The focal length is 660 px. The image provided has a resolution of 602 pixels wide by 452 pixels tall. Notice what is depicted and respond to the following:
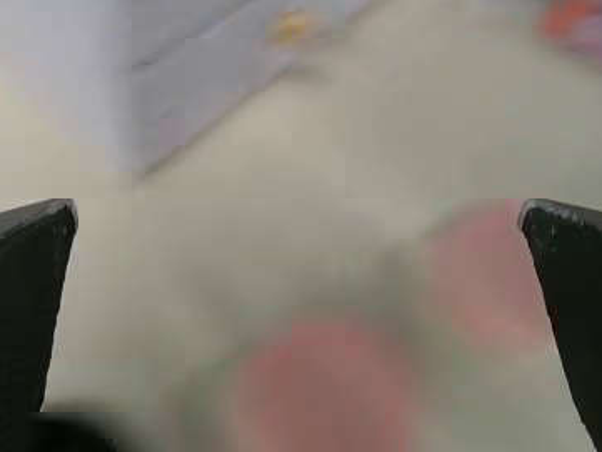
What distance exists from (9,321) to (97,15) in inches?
5.06

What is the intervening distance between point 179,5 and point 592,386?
0.488 ft

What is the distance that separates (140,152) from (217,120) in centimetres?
4.4

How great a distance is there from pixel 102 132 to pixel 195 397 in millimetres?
96

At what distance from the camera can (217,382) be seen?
0.216m

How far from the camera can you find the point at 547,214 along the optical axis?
0.316ft

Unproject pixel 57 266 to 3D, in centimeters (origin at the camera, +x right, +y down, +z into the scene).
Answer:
(-3.4, 0.6, 8.9)

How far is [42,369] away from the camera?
0.272 ft

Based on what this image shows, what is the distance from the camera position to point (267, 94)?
279mm

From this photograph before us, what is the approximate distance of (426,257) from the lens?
25.3 cm

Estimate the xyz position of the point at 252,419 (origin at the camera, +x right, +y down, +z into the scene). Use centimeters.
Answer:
(-1.6, 6.0, 21.1)

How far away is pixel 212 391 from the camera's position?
214mm

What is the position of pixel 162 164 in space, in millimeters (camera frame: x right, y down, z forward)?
(-54, -24, 249)

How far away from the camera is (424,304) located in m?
0.242

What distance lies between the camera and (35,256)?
8.1 centimetres

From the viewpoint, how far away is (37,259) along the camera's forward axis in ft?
0.267
